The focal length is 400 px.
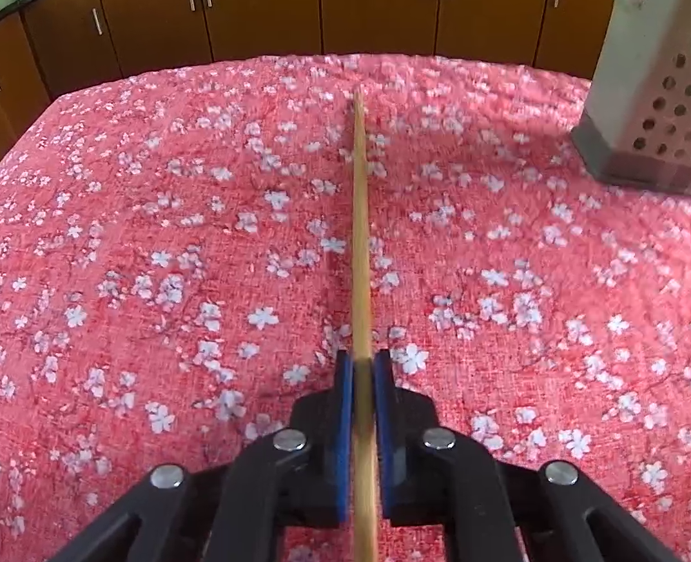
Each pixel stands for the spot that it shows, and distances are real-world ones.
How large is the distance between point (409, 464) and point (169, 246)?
0.145 m

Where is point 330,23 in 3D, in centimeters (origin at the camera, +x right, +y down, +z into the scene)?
(-5.4, -81.5, 107.1)

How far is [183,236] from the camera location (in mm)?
174

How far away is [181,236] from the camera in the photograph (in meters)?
0.174

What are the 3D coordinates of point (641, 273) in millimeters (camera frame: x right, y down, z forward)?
(143, -2, 153)

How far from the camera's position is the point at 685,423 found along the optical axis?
10.7 centimetres

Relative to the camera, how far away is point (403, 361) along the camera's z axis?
135 mm

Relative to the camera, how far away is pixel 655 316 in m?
0.139

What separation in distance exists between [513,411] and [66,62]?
5.568 ft

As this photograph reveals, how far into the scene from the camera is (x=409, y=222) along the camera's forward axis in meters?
0.175

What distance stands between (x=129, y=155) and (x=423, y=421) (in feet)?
0.761

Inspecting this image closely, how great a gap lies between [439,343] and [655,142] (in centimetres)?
17.6

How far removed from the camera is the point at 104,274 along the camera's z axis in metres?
0.162

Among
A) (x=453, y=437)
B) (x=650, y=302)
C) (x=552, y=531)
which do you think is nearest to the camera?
(x=552, y=531)

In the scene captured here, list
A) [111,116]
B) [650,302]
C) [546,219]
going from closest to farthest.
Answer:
[650,302] < [546,219] < [111,116]

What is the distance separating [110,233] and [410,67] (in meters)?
0.241

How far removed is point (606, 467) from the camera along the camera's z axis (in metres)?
0.105

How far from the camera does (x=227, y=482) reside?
0.065m

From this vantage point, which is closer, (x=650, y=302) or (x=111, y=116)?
(x=650, y=302)

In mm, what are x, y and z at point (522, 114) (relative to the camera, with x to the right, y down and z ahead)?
(120, -113, 234)

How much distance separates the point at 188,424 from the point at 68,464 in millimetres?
55

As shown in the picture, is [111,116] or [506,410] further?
[111,116]

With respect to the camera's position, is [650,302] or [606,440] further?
[650,302]
